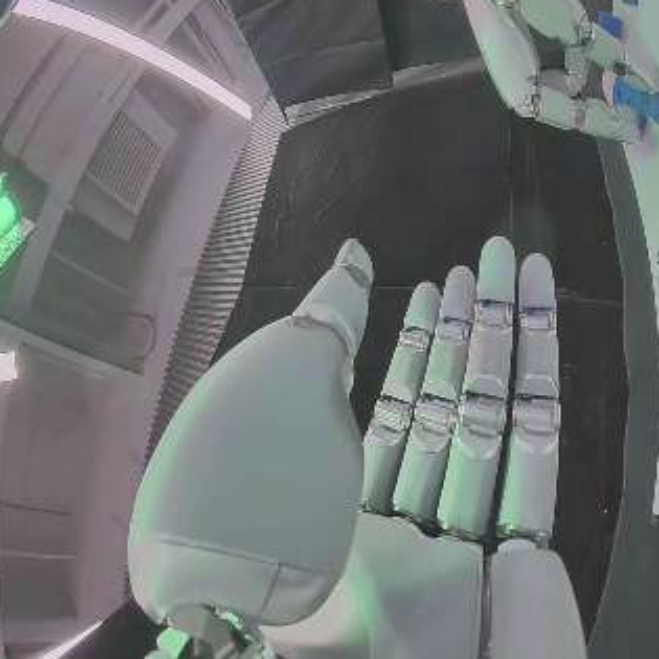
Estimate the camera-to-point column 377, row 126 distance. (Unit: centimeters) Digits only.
107.4
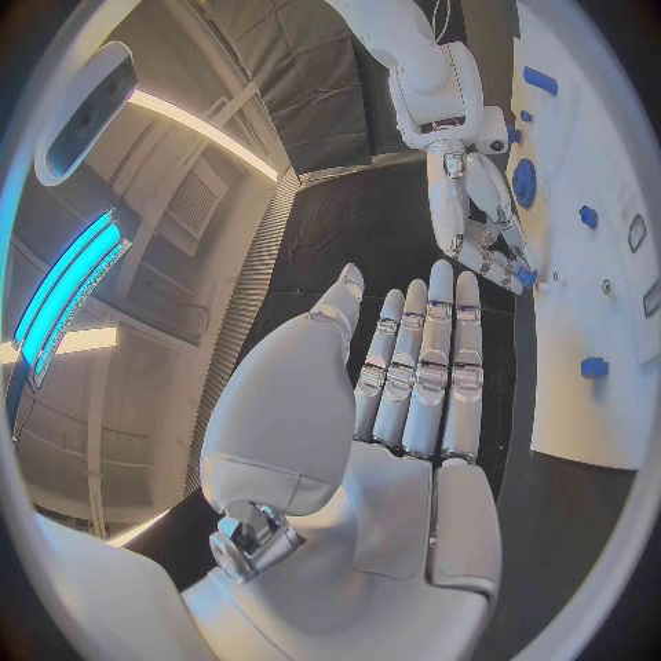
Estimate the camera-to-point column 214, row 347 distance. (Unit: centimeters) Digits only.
139.9
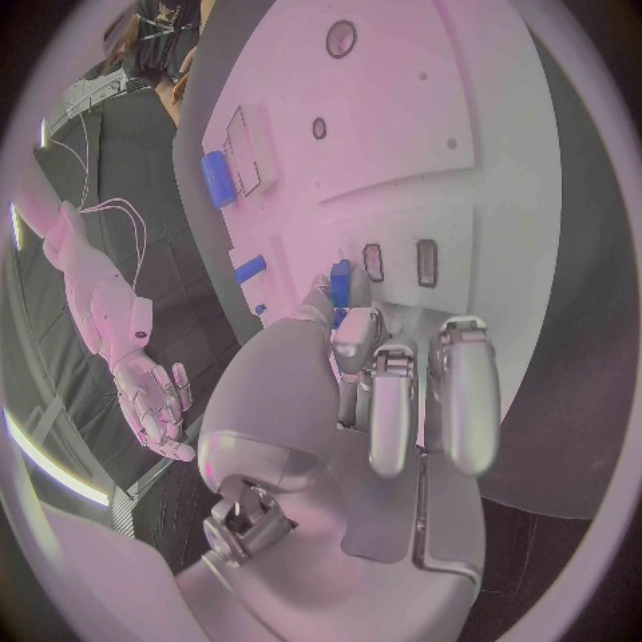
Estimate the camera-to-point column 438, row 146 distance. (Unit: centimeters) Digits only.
6.3
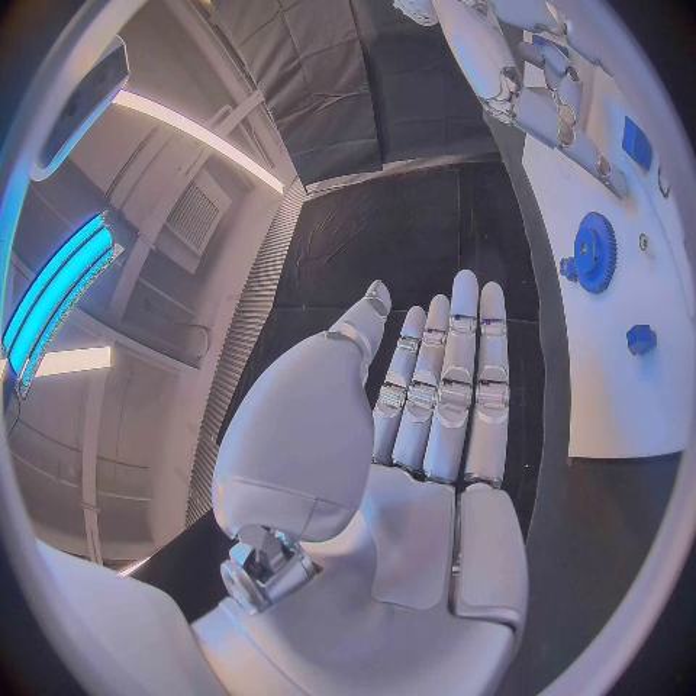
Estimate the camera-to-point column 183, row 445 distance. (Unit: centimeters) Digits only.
119.7
